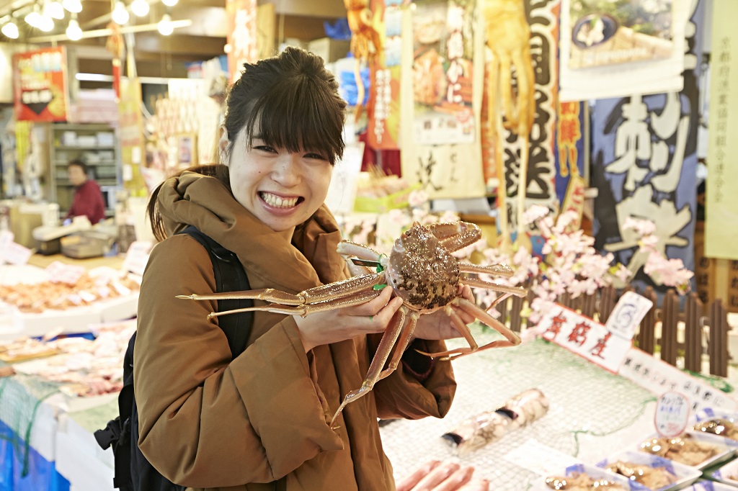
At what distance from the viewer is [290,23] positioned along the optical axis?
15.8 ft

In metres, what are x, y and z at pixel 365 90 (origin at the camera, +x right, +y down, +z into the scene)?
(-0.03, -1.02, 4.09)

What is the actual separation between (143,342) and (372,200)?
3.05 m

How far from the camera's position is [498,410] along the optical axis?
2.07 meters

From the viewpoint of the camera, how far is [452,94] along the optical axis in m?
3.54

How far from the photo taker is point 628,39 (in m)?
2.79

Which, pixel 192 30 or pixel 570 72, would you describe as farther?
pixel 192 30

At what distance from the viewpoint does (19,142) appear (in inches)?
411

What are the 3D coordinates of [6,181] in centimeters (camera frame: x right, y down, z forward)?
(-658, -116, 1127)

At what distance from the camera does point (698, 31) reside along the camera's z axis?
265 centimetres

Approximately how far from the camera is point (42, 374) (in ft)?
8.05

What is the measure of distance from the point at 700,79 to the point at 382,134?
187cm

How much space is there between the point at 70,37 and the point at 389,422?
5032 mm

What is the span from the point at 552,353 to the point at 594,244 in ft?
2.25

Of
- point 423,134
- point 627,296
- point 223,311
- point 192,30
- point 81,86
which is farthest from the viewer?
point 81,86

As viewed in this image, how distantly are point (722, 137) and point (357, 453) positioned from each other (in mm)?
2354

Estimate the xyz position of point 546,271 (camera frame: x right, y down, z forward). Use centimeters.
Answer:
(82, 12, 288)

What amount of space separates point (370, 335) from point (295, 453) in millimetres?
384

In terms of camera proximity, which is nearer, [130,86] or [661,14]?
[661,14]

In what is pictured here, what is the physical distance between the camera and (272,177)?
1.04 metres

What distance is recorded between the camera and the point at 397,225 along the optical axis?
3533 mm

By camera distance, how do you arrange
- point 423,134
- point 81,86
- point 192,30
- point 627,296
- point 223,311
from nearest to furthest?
point 223,311, point 627,296, point 423,134, point 192,30, point 81,86

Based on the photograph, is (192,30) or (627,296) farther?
(192,30)
